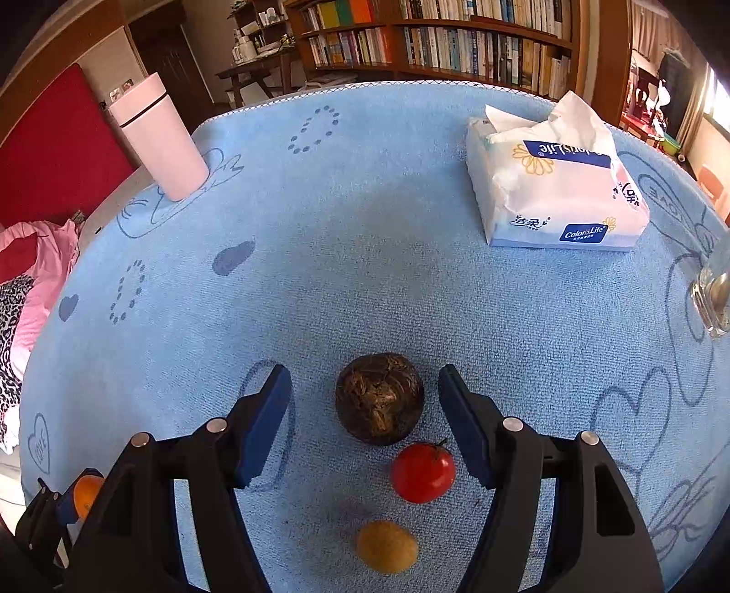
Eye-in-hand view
If you rotated the image a full 360 degrees, which side of the dark brown round fruit located at (379,398) would the white tissue pack be on, left or right? Answer: right
Suppose the photo is turned upside down. Does the white tissue pack end up nearer the top than the red cherry tomato located at (424,471)? Answer: no
Would turning the camera to the right make the white tissue pack drift toward the edge of the frame? Answer: no
With y measured upward from the image's bottom edge, is the y of the dark brown round fruit located at (379,398) greater than the y of the white tissue pack? Answer: no
